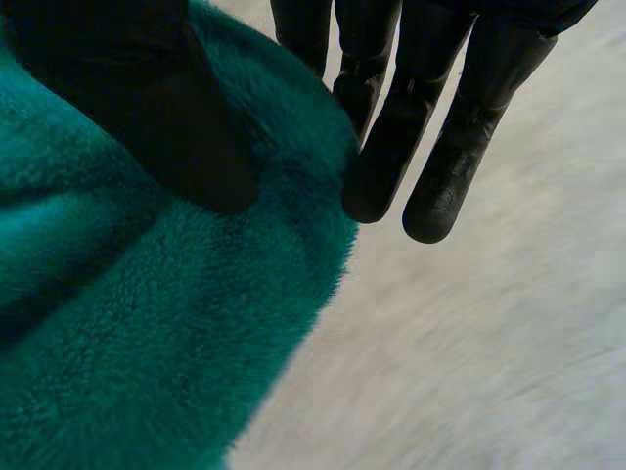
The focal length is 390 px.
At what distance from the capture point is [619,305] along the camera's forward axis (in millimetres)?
499

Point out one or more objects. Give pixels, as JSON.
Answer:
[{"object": "fleece", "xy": [147, 334]}]

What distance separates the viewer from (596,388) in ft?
1.65

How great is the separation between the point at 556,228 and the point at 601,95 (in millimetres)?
184

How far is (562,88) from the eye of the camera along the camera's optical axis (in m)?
0.51

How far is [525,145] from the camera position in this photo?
520 mm

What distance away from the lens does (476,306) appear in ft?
1.74

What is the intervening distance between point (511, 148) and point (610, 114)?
0.13m

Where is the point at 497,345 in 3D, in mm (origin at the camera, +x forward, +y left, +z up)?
(527, -258, -156)

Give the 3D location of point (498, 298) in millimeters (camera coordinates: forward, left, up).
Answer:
(526, -259, -91)

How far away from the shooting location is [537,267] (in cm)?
51.7

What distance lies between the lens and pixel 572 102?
1.673ft

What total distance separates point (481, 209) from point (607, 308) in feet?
0.67

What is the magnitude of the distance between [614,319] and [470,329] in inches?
7.09

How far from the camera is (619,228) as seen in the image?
0.50 meters
